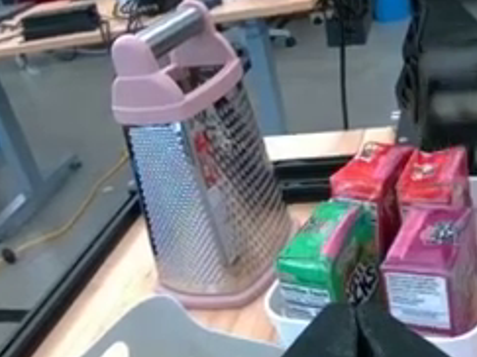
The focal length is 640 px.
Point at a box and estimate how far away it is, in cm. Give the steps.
Pixel: (364, 181)
Opposite edges: (332, 191), (394, 201)
Size in pixels = sqrt((394 - 332)^2 + (201 - 191)^2) = 63 px
Real size ≈ 4.6 cm
Distance = focal length * real size / size in pixels = 640 * 4.6 / 63 = 46.7 cm
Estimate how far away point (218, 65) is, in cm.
56.9
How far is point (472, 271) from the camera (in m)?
0.417
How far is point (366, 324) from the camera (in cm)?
9.6
